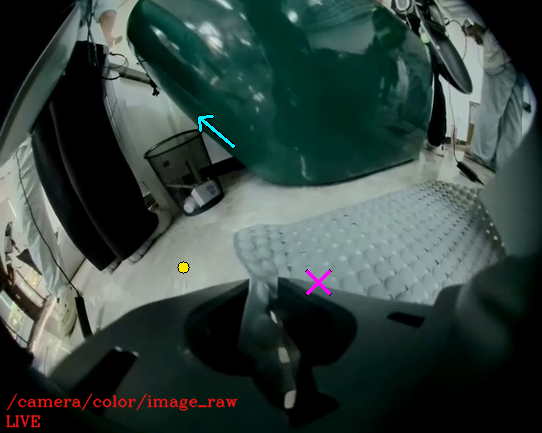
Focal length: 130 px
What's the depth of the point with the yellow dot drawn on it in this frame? 0.237 metres
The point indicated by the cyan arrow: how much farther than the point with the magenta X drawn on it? 0.120 metres
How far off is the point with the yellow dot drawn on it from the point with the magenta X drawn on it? 0.267 metres
